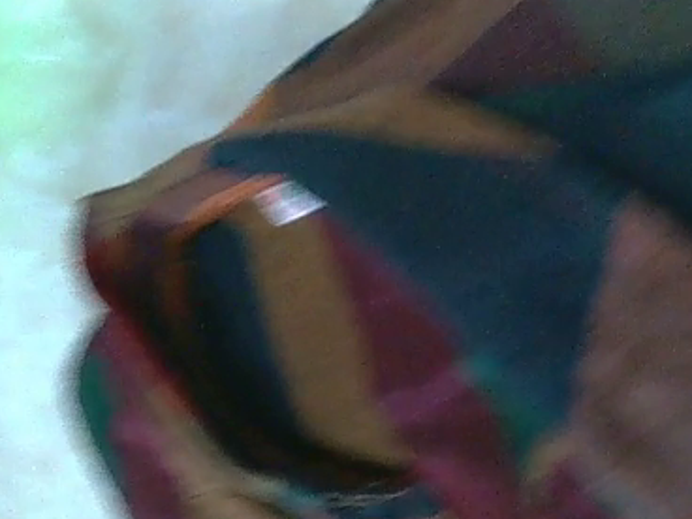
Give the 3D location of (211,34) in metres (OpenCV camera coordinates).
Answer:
(-0.053, -0.089, 0.310)

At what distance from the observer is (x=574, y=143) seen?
0.16 meters

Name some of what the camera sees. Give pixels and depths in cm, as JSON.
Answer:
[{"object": "plaid shirt", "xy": [512, 361], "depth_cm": 16.1}]

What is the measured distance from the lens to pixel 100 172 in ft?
1.25

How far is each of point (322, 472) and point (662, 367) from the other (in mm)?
127

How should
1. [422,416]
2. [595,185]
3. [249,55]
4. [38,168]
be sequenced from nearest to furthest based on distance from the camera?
[595,185] → [422,416] → [249,55] → [38,168]

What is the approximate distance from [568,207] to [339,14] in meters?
0.14

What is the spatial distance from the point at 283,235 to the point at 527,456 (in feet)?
0.35

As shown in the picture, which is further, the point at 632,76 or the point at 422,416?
the point at 422,416

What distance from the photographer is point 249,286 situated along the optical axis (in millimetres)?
265

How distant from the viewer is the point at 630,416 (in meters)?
0.16

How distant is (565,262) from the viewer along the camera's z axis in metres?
0.16

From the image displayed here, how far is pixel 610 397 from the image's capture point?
159mm

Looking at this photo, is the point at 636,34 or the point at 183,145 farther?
the point at 183,145

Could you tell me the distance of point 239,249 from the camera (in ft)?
0.87

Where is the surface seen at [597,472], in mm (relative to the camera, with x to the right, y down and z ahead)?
(58, 50, 165)

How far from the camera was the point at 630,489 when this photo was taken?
0.16 m

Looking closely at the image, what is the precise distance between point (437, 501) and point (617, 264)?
0.382ft
